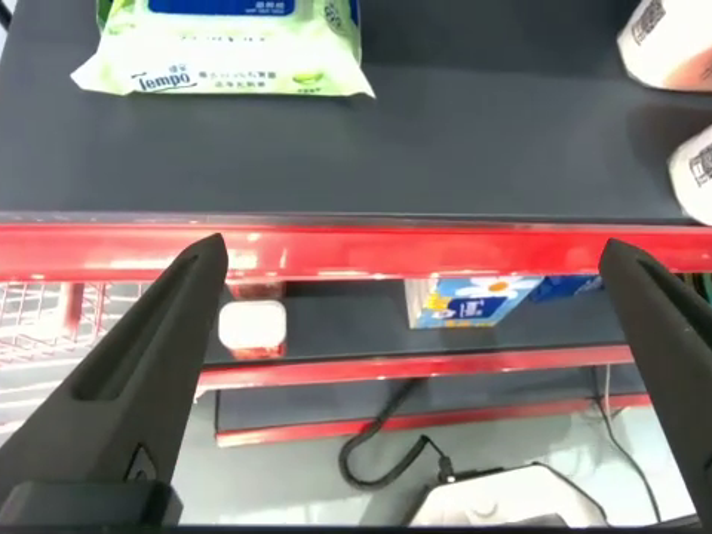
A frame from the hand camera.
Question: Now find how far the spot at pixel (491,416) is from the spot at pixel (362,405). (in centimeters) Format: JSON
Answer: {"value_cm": 31.1}

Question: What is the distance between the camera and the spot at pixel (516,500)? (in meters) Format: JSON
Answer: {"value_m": 1.019}

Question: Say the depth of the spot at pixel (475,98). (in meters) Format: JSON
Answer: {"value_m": 0.389}

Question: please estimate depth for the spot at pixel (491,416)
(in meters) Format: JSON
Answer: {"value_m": 1.130}

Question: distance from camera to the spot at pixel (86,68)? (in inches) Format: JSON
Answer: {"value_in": 13.0}

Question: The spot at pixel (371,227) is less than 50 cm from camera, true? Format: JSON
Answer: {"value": true}

